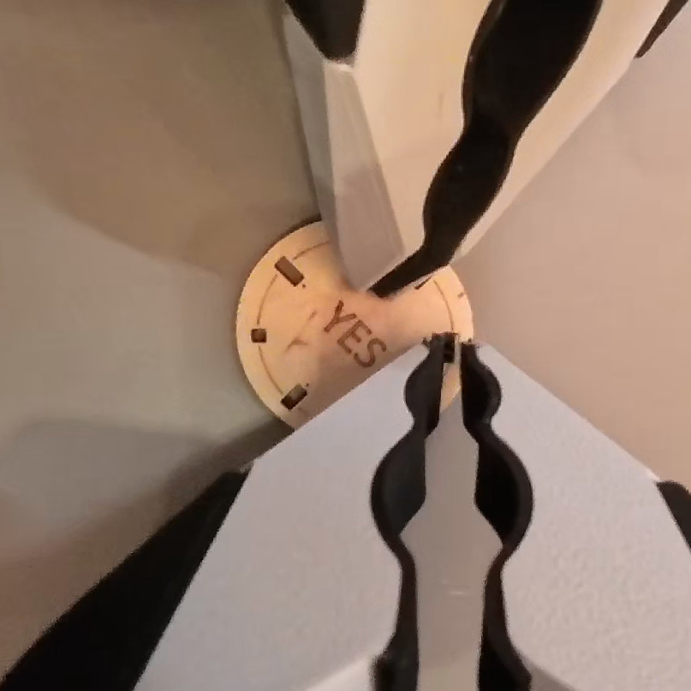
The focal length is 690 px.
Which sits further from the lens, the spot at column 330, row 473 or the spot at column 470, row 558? The spot at column 470, row 558.
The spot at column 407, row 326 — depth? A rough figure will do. Approximately 6 inches.
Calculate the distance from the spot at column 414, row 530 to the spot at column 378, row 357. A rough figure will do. Approximately 2 inches.
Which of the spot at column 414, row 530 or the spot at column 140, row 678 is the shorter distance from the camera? The spot at column 140, row 678.
